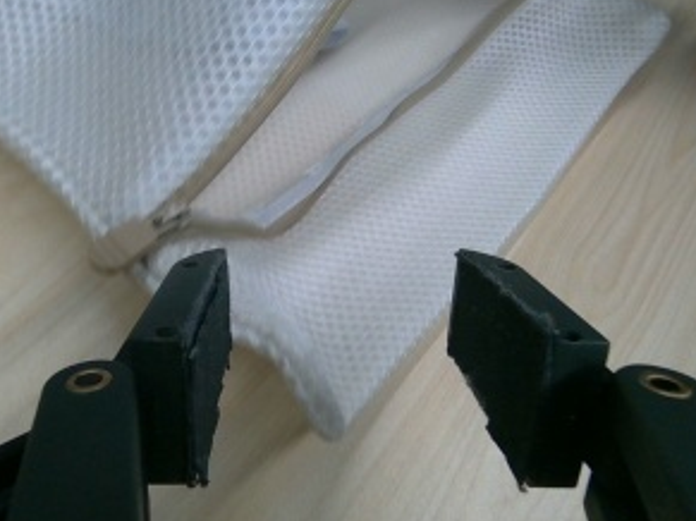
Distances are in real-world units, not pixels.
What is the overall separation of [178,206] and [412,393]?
9.5cm

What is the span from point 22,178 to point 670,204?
0.274 meters

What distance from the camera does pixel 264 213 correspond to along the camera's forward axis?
7.49 inches

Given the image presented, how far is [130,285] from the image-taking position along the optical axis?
6.43 inches

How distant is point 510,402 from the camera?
84 mm

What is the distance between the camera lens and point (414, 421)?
16.7cm

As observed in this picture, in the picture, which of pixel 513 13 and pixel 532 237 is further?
pixel 513 13

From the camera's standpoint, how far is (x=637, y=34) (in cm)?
29.1

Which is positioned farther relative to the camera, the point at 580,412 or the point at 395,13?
the point at 395,13

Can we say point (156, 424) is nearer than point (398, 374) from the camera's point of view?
Yes

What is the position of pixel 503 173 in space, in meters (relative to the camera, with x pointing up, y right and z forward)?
(0.038, 0.067, 0.235)

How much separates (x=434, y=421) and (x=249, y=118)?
0.111m

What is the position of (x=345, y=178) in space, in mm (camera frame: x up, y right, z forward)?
(33, -2, 210)

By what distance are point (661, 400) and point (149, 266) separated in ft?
0.437

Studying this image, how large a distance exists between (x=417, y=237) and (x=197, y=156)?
9.2 centimetres

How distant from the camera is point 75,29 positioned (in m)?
0.162

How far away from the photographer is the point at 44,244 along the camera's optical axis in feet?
0.532

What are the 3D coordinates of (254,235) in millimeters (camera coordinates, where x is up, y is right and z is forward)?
(9, -34, 185)

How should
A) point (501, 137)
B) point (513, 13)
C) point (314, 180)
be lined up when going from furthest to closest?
1. point (513, 13)
2. point (501, 137)
3. point (314, 180)

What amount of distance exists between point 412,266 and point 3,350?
138 millimetres

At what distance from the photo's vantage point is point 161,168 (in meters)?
0.149

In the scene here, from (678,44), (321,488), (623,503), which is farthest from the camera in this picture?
(678,44)

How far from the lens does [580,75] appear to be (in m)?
0.280
